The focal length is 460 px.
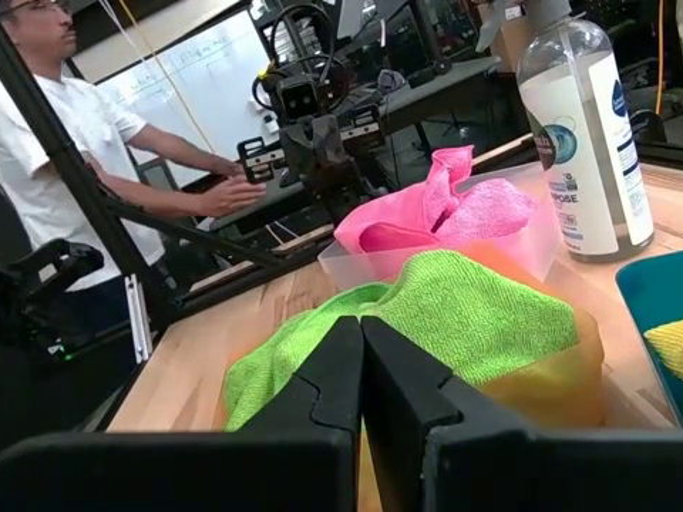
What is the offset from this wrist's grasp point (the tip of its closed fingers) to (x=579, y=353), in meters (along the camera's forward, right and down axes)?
(0.149, 0.125, 0.034)

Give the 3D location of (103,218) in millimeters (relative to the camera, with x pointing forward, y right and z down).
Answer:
(736, -390, -62)

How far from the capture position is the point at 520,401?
26.0 cm

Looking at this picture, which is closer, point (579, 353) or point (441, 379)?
point (441, 379)

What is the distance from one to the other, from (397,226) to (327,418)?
1.533 ft

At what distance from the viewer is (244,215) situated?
1.175m

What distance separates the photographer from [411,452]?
68 millimetres

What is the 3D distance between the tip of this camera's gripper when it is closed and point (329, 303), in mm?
283

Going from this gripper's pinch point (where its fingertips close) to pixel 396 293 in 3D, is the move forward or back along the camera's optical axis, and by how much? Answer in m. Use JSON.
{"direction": "forward", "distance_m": 0.173}

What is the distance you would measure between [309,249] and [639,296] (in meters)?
0.554

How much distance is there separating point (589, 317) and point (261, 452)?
281 mm

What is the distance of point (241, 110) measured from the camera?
3.574m

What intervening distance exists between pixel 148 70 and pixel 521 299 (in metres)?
3.796

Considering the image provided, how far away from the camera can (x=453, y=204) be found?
1.848ft

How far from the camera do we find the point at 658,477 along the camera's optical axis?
0.121 feet

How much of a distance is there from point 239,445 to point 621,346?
1.219 ft

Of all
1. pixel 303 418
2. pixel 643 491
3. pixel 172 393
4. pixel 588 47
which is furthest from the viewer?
pixel 172 393

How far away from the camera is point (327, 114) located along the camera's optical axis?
0.573 metres

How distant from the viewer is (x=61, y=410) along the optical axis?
2034 mm

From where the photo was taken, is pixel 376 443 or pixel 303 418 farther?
pixel 376 443

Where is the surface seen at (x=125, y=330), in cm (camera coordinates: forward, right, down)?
(83.5, -39.9, 13.8)

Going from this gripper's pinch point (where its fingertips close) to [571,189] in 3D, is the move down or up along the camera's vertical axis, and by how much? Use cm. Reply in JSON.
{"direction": "up", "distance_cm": 7.8}

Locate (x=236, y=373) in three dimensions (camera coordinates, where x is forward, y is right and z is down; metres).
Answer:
(0.343, -0.079, 0.088)

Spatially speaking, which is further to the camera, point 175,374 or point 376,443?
point 175,374

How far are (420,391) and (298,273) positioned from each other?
0.706 meters

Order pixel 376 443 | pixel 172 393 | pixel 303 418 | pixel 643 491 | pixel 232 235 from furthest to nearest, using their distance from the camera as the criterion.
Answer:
pixel 232 235 > pixel 172 393 > pixel 376 443 > pixel 303 418 > pixel 643 491

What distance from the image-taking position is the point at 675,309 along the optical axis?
29.6 cm
